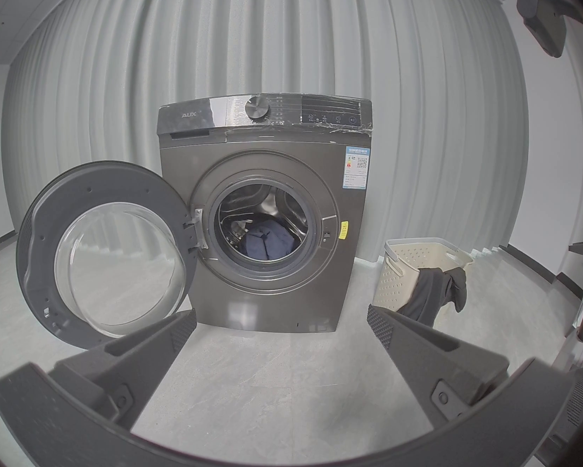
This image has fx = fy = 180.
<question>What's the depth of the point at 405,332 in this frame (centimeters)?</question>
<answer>About 7.0 centimeters.</answer>
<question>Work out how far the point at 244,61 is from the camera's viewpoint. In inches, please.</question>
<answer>About 26.6 inches.</answer>
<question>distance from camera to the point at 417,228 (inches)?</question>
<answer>About 45.9 inches.</answer>
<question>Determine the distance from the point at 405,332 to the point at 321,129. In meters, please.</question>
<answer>About 0.450 meters.</answer>
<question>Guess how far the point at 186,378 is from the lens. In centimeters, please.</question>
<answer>About 48.9 centimeters.</answer>
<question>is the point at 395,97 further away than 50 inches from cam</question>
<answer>No.</answer>
